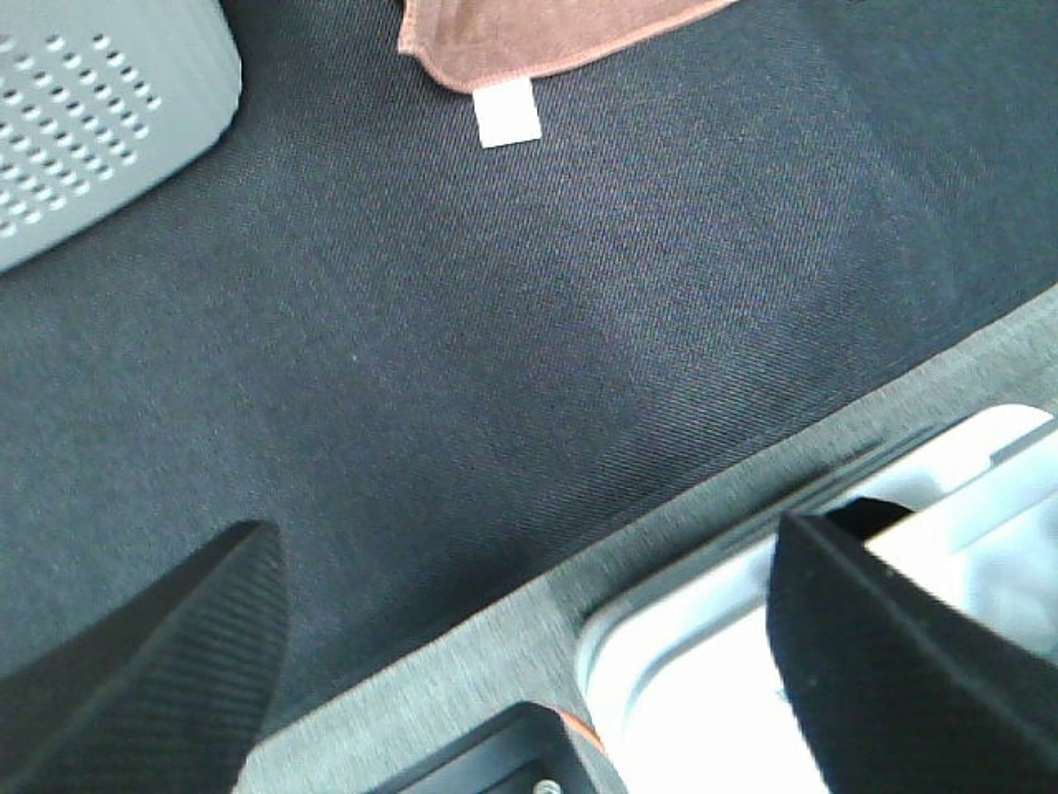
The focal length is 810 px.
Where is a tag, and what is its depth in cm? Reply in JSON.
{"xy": [508, 113], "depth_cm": 35.9}
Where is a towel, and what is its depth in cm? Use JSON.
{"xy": [529, 33], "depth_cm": 36.3}
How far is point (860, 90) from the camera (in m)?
0.366
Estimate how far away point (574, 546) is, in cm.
32.8
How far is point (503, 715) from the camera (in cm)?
30.3
